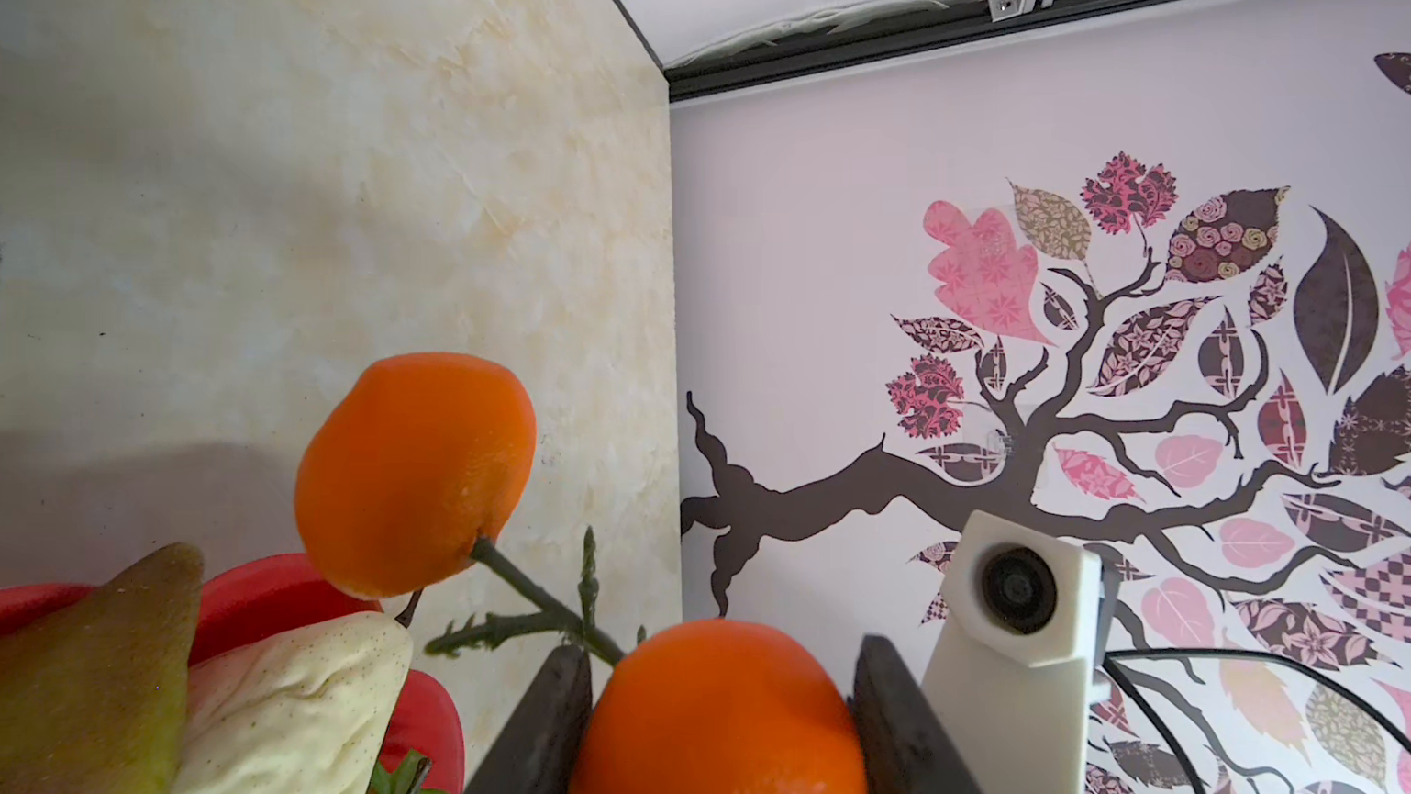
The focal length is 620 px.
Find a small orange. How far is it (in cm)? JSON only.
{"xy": [716, 789], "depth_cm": 7.0}
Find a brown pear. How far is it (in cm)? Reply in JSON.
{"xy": [7, 786], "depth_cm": 11.7}
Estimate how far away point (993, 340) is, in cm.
66.0
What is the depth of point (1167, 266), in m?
0.618
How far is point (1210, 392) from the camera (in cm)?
59.0
